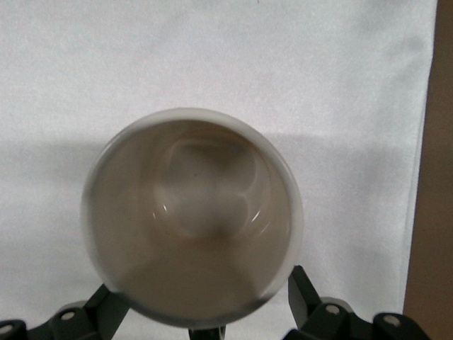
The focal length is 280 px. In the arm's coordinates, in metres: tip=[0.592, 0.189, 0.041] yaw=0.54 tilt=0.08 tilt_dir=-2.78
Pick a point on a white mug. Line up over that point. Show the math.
White mug: pixel (192, 223)
Where the gripper would land: (210, 270)
Error right in the image ~ -0.014 m
Error up in the image ~ 0.022 m
Image right, in the arm's axes = (cos(yaw), sin(yaw)) = (cos(0.54), sin(0.54)) = (0.858, 0.514)
Image up, in the arm's axes = (-sin(yaw), cos(yaw)) = (-0.514, 0.858)
Move = error right * image right + error up * image up = -0.014 * (0.858, 0.514) + 0.022 * (-0.514, 0.858) = (-0.023, 0.012) m
Target = tip + move = (0.592, 0.189) + (-0.023, 0.012) = (0.569, 0.201) m
Length of the move = sqrt((-0.023)**2 + 0.012**2) = 0.026 m
Lined up to begin with (within 0.02 m)? 0.026 >= 0.02, so no
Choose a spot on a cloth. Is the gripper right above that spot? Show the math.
Cloth: pixel (326, 77)
Where the gripper would land: (210, 270)
Error right in the image ~ 0.074 m
Error up in the image ~ 0.117 m
Image right, in the arm's axes = (cos(yaw), sin(yaw)) = (cos(0.54), sin(0.54)) = (0.858, 0.514)
Image up, in the arm's axes = (-sin(yaw), cos(yaw)) = (-0.514, 0.858)
Move = error right * image right + error up * image up = 0.074 * (0.858, 0.514) + 0.117 * (-0.514, 0.858) = (0.003, 0.138) m
Target = tip + move = (0.592, 0.189) + (0.003, 0.138) = (0.595, 0.327) m
Length of the move = sqrt(0.003**2 + 0.138**2) = 0.138 m
Lined up (within 0.02 m)? 0.138 >= 0.02, so no
